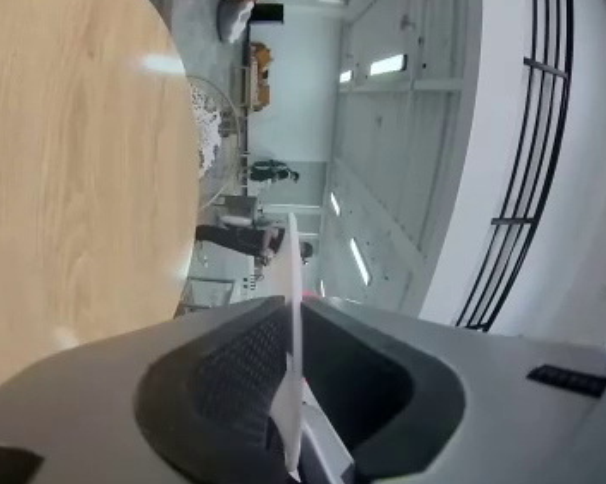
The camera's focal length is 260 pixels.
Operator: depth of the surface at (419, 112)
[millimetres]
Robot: About 2703 mm from the camera.
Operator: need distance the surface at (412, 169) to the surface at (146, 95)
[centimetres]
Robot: Approximately 323.5 cm.
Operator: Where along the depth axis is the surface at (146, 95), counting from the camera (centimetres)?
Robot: 31.6 cm, roughly.
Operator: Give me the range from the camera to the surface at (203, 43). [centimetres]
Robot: The surface at (203, 43) sits about 261.9 cm away.
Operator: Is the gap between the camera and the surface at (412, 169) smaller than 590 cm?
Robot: Yes
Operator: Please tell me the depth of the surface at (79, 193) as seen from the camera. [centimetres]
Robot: 22.5 cm, roughly.
